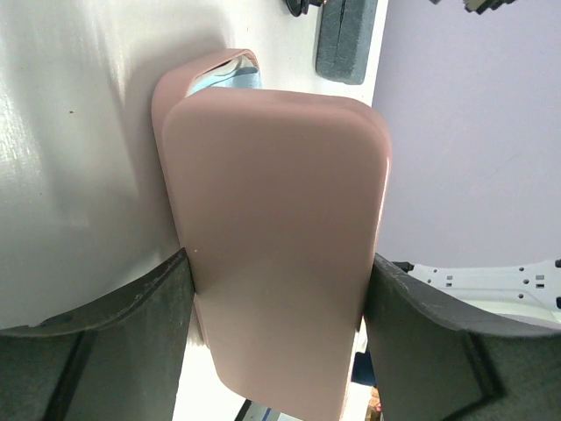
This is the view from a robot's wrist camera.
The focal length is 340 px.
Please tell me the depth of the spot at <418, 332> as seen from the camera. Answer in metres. Close to 0.086 metres.
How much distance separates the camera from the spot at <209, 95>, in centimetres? I'd say 10.4 centimetres.
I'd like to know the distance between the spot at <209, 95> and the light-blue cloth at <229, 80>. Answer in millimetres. The distance is about 43 millimetres.
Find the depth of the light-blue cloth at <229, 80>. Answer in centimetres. Approximately 14.3 centimetres.
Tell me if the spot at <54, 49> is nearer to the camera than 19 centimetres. yep
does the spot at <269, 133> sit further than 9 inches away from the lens nope
